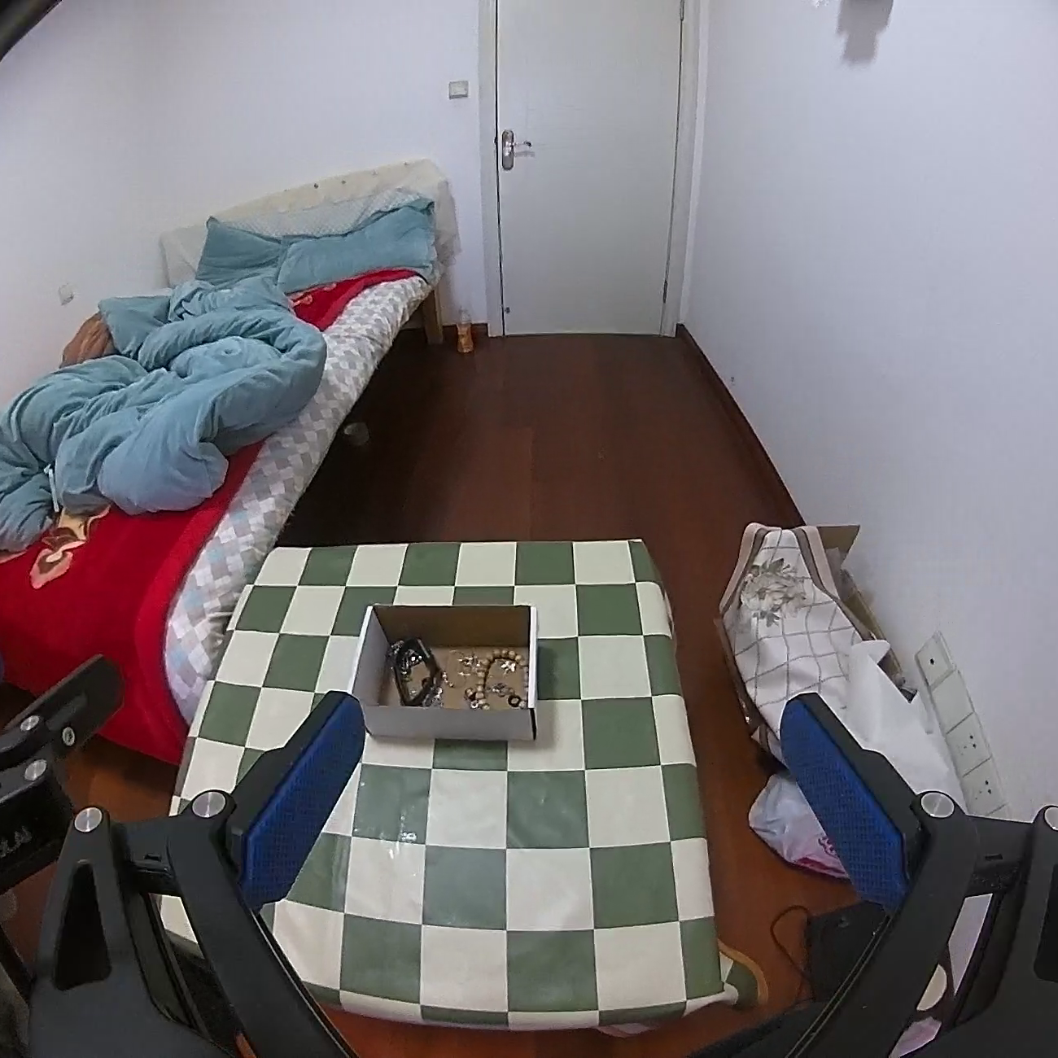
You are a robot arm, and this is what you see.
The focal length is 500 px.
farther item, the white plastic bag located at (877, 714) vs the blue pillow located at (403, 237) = The blue pillow
